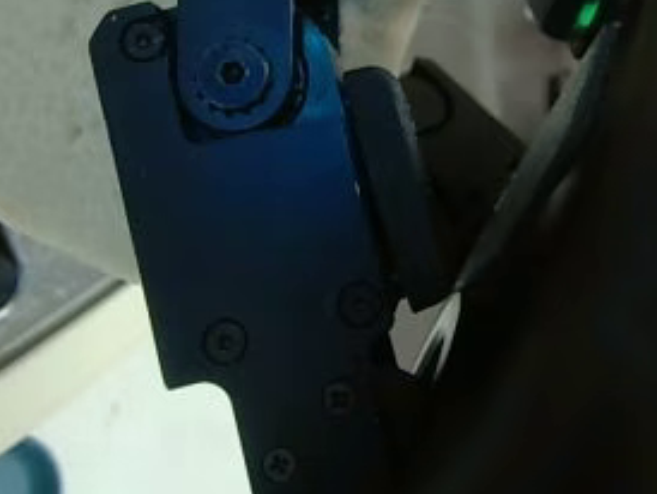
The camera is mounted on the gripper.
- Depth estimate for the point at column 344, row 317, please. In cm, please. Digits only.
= 7.0
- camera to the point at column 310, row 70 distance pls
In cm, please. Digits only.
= 6.9
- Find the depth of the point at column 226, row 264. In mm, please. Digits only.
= 71
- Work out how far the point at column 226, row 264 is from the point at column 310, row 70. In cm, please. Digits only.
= 2.0
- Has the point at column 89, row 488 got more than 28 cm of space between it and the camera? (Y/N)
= Y.
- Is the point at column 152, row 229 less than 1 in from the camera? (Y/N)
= N.
